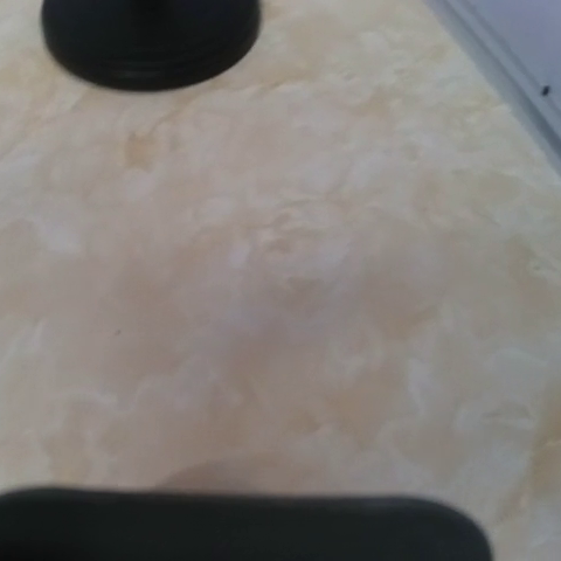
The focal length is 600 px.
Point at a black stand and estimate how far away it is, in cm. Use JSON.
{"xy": [145, 46], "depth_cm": 26.8}
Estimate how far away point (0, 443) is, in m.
0.197
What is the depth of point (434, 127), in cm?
26.1
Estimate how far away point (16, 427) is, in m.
0.200
